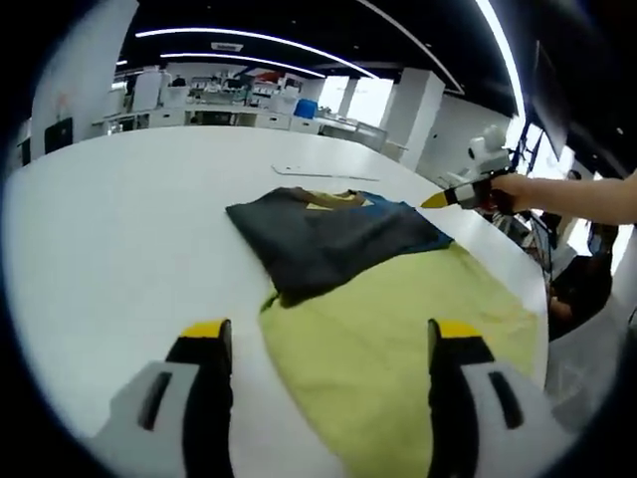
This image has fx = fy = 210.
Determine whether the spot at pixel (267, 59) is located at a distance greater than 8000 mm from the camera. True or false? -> false
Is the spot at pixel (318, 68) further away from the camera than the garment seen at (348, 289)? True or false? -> true
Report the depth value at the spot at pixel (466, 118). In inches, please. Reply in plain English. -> The range from the camera to the spot at pixel (466, 118) is 138.2 in.
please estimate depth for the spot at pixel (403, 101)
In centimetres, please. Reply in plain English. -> The distance from the camera to the spot at pixel (403, 101) is 349.3 cm.
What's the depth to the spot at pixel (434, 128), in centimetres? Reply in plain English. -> Along the camera's viewing axis, the spot at pixel (434, 128) is 416.2 cm out.
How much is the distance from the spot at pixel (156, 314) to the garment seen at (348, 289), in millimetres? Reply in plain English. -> distance from the spot at pixel (156, 314) to the garment seen at (348, 289) is roughly 167 mm
